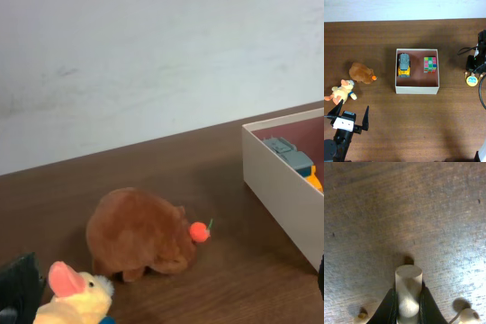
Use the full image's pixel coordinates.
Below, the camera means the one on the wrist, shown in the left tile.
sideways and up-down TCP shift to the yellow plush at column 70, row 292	left 9 centimetres, then down 13 centimetres
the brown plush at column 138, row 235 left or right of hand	left
